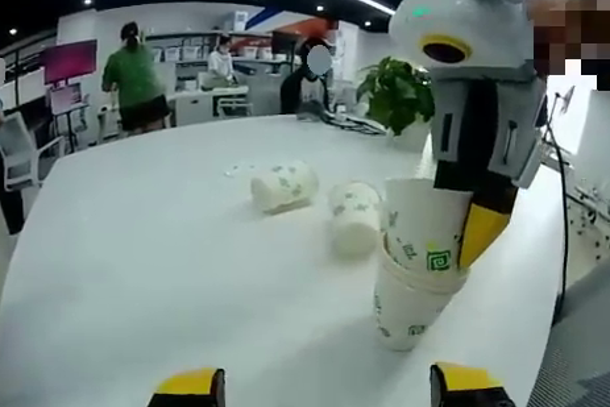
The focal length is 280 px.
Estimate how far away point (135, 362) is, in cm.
18.3
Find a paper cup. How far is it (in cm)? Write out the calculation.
Pixel: (289, 185)
Endpoints: (251, 194), (317, 177)
Size in the image = √((317 − 251)² + (194 − 177)²) = 68 px
Real size ≈ 10.1 cm
Distance from the camera = focal length × real size ÷ size in the image = 280 × 10.1 ÷ 68 = 41.6 cm
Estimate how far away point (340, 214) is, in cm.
33.2
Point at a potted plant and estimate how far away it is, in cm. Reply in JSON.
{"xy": [398, 88], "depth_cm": 73.9}
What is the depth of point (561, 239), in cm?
47.5
